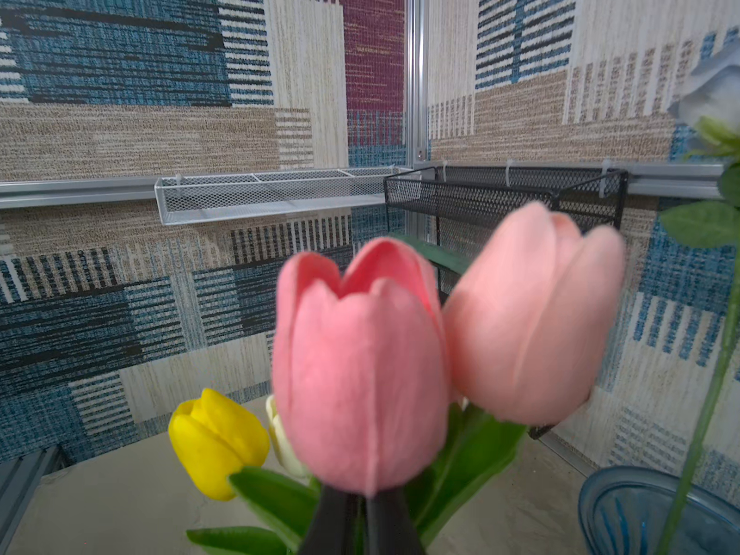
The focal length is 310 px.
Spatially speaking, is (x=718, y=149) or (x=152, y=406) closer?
(x=718, y=149)

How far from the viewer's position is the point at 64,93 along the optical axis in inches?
16.24

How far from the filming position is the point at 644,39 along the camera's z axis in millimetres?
343

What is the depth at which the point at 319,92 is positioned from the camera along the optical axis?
0.578 meters

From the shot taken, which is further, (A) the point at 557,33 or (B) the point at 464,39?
(B) the point at 464,39

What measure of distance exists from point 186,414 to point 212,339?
20.60 inches

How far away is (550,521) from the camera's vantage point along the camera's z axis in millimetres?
403

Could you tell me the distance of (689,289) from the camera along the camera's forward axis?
36.2 centimetres

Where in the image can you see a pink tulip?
(360, 366)

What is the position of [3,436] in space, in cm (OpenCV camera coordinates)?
(-59.2, 23.9, 48.4)

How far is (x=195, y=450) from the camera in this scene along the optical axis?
0.130 meters

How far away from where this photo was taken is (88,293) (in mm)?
490

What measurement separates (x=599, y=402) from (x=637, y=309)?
5.60 inches

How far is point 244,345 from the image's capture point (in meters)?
0.637

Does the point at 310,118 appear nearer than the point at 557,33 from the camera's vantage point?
No

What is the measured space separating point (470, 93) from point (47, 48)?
623 millimetres

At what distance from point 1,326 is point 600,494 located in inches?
29.29

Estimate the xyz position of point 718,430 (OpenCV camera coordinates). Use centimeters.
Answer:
(39.0, 16.0, 36.4)
